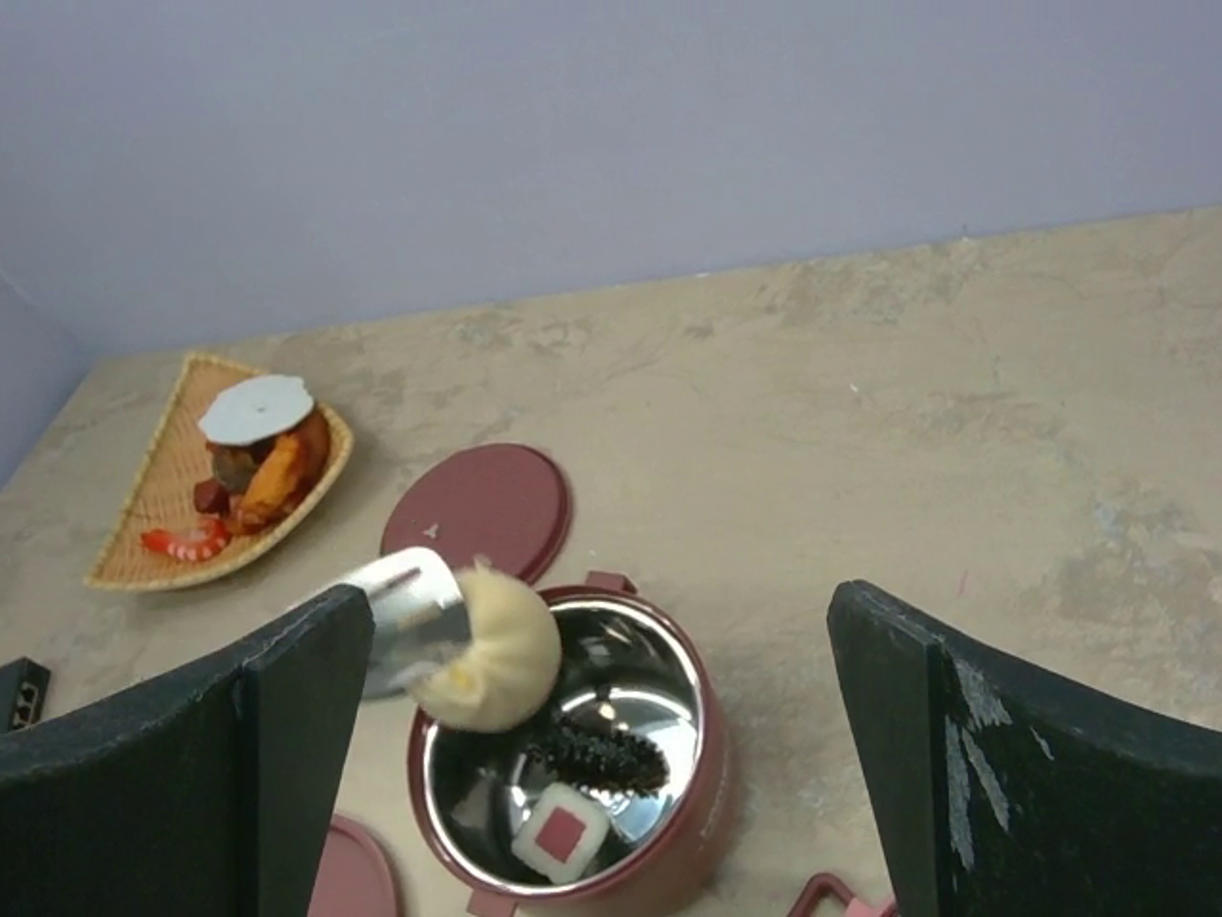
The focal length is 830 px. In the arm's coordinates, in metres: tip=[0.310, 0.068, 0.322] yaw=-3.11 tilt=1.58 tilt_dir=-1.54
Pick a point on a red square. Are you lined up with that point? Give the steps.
Red square: pixel (560, 831)
Where the gripper would land if lowered vertically: below the picture
Gap right in the picture ≈ -0.102 m
Gap up in the picture ≈ 0.092 m
Picture right, in the arm's axes = (cos(yaw), sin(yaw)) = (cos(-3.11), sin(-3.11)) = (-1.000, -0.032)
Picture up, in the arm's axes = (-sin(yaw), cos(yaw)) = (0.032, -1.000)
Move = gap right × picture right + gap up × picture up = -0.102 × (-1.000, -0.032) + 0.092 × (0.032, -1.000) = (0.105, -0.089) m
Target = tip + move = (0.310, 0.068) + (0.105, -0.089) = (0.415, -0.021) m
Length of the move = √(0.105² + (-0.089)²) = 0.138 m
Lined up (within 0.02 m)? 0.138 ≥ 0.02, so no
